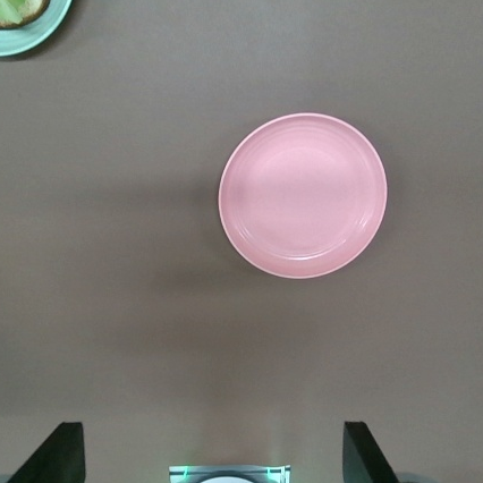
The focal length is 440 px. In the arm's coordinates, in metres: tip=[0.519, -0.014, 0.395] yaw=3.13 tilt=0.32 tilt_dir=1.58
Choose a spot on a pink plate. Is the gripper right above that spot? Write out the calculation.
Pink plate: at (303, 189)
Going straight down, the gripper lands at: (230, 186)
Offset right in the picture ~ 0.088 m
Offset up in the picture ~ -0.008 m
Picture right, in the arm's axes = (cos(yaw), sin(yaw)) = (cos(3.13), sin(3.13)) = (-1.000, 0.012)
Picture up, in the arm's axes = (-sin(yaw), cos(yaw)) = (-0.012, -1.000)
Move = offset right * picture right + offset up * picture up = 0.088 * (-1.000, 0.012) + (-0.008) * (-0.012, -1.000) = (-0.088, 0.009) m
Target = tip + move = (0.519, -0.014) + (-0.088, 0.009) = (0.431, -0.005) m
Distance to move = sqrt((-0.088)**2 + 0.009**2) = 0.088 m
Lined up (within 0.02 m)? 0.088 >= 0.02, so no
